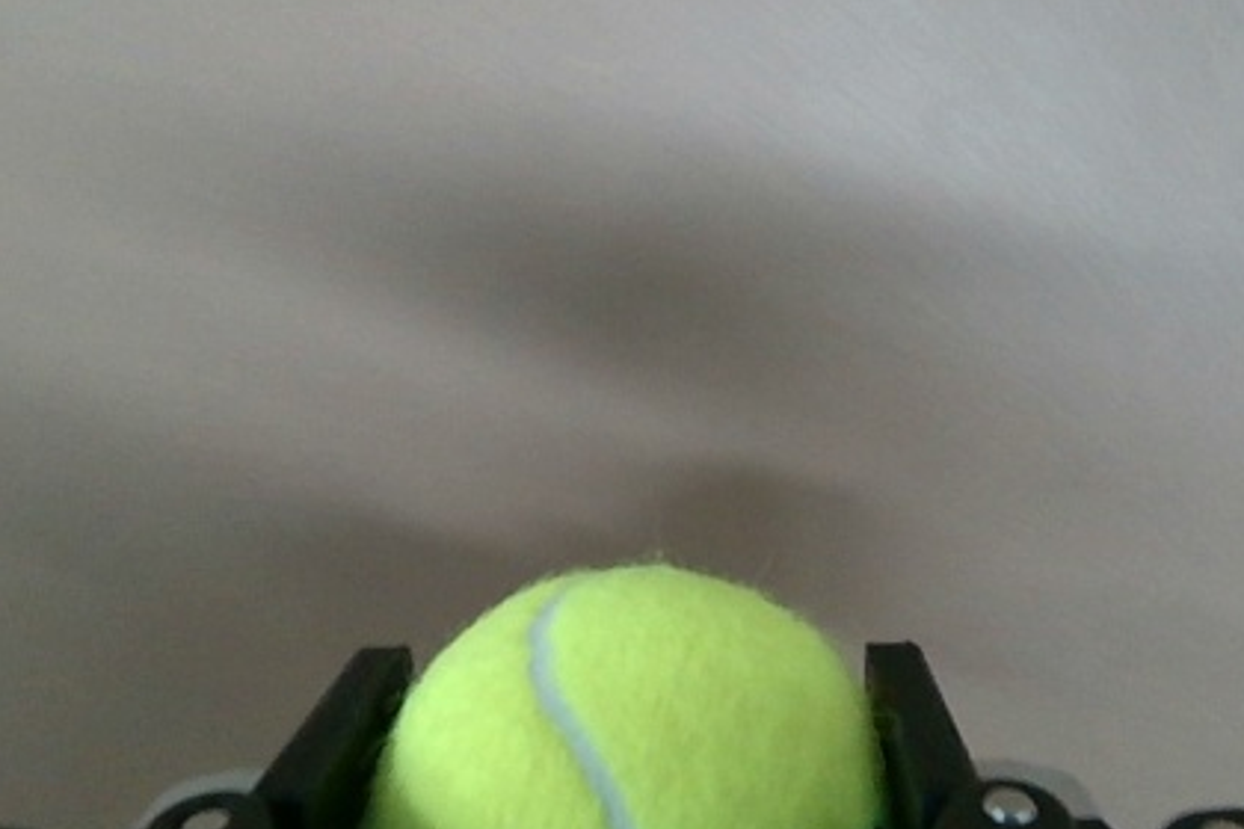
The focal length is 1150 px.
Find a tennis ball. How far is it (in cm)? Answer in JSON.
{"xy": [626, 791], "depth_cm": 11.1}
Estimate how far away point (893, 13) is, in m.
0.235
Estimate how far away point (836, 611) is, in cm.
24.8
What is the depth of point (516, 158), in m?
0.244
